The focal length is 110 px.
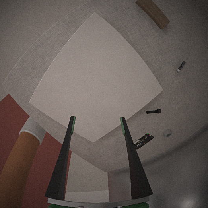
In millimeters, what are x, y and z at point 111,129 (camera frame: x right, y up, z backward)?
(19, -64, -266)

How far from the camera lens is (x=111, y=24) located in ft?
0.523

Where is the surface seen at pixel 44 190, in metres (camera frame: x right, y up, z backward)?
(-0.308, -0.481, -0.380)

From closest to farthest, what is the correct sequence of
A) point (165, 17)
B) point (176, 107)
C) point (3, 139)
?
point (165, 17) → point (176, 107) → point (3, 139)

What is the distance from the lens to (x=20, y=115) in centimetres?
49.1

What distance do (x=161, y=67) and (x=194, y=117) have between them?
30.0 centimetres

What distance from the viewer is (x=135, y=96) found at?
218mm

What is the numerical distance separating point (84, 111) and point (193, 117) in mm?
431

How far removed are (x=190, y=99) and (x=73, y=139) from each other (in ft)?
1.364

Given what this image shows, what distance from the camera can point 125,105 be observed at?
8.97 inches

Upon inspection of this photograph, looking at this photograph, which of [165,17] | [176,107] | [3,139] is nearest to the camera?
[165,17]

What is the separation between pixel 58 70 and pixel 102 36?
0.322 feet

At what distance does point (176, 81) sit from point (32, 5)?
111.7cm

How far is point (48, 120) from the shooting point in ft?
0.898

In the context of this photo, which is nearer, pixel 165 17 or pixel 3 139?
pixel 165 17

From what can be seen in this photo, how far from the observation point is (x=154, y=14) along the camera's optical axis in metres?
0.136

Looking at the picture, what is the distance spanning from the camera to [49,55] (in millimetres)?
180

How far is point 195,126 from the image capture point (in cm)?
36.7

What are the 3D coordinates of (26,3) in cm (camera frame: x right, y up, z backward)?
(-63.3, 89.3, -42.4)

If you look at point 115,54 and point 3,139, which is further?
point 3,139

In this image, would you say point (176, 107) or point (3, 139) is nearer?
point (176, 107)

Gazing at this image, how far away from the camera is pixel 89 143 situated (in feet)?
1.118

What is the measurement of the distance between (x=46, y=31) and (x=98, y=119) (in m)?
0.222
